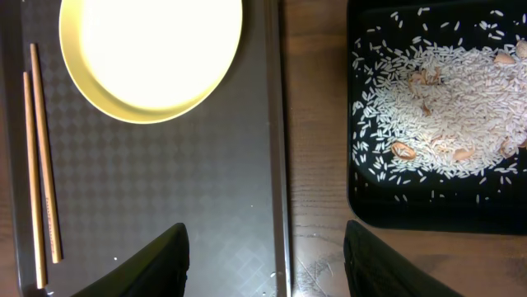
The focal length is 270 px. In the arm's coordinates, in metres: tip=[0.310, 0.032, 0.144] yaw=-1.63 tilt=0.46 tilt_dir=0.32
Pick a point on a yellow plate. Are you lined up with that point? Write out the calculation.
Yellow plate: pixel (149, 49)
Where the gripper would land: (291, 184)
Error right in the image ≈ -0.140 m
Error up in the image ≈ 0.130 m
Image right, in the arm's axes = (cos(yaw), sin(yaw)) = (cos(-1.63), sin(-1.63)) = (-0.059, -0.998)
Image up, in the arm's axes = (-sin(yaw), cos(yaw)) = (0.998, -0.059)
Move = error right × image right + error up × image up = -0.140 × (-0.059, -0.998) + 0.130 × (0.998, -0.059) = (0.138, 0.132) m
Target = tip + move = (0.310, 0.032) + (0.138, 0.132) = (0.448, 0.164) m
Length of the move = √(0.138² + 0.132²) = 0.191 m
Lined up (within 0.02 m)? 0.191 ≥ 0.02, so no
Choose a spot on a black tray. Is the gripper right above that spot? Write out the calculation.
Black tray: pixel (453, 213)
Where the gripper would land: (291, 184)
Error right in the image ≈ 0.132 m
Error up in the image ≈ -0.019 m
Image right, in the arm's axes = (cos(yaw), sin(yaw)) = (cos(-1.63), sin(-1.63)) = (-0.059, -0.998)
Image up, in the arm's axes = (-sin(yaw), cos(yaw)) = (0.998, -0.059)
Move = error right × image right + error up × image up = 0.132 × (-0.059, -0.998) + (-0.019) × (0.998, -0.059) = (-0.027, -0.131) m
Target = tip + move = (0.310, 0.032) + (-0.027, -0.131) = (0.283, -0.099) m
Length of the move = √((-0.027)² + (-0.131)²) = 0.134 m
Lined up (within 0.02 m)? 0.134 ≥ 0.02, so no
